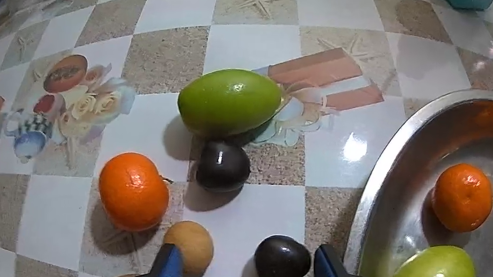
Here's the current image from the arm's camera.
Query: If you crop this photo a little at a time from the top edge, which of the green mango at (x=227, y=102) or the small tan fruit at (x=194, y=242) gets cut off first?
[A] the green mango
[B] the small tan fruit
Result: [A]
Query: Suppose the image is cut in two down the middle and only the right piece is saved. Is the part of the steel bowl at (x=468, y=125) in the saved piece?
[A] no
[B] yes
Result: [B]
